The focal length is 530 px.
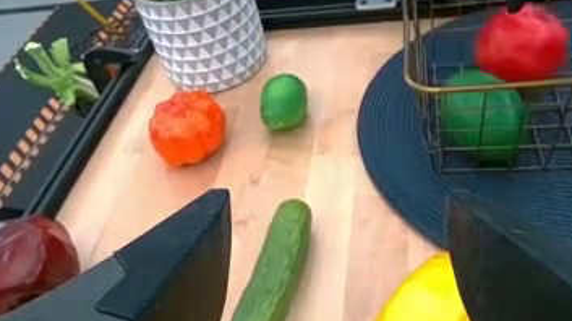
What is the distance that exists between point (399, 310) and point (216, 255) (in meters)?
0.27

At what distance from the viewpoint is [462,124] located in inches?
16.56

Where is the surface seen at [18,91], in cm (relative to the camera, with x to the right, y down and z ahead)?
(-119.7, -31.0, 233.3)

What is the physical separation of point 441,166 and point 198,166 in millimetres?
240

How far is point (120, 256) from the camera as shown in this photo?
7.7cm

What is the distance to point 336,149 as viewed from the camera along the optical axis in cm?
51.9

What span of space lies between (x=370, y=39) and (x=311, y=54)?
7.4 centimetres

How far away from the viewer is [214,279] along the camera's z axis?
0.306ft

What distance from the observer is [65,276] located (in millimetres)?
431

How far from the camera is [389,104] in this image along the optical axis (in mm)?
543

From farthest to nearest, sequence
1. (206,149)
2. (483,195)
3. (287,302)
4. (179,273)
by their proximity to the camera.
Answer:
(206,149)
(483,195)
(287,302)
(179,273)

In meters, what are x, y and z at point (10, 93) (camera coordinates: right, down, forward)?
(-1.235, -0.303, 2.334)

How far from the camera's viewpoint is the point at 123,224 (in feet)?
1.66

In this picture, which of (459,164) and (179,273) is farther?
(459,164)

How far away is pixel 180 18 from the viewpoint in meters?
0.55

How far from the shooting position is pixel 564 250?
0.08 meters

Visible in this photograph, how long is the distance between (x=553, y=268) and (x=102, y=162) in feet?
1.82

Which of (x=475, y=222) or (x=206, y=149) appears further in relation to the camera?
(x=206, y=149)

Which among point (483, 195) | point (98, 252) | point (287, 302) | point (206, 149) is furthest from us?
point (206, 149)

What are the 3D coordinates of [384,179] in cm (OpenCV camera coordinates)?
(8.9, 1.6, 47.4)

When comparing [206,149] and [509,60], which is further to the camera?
[206,149]

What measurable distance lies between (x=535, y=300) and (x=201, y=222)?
0.05 m

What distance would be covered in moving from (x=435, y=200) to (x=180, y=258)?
39.8cm
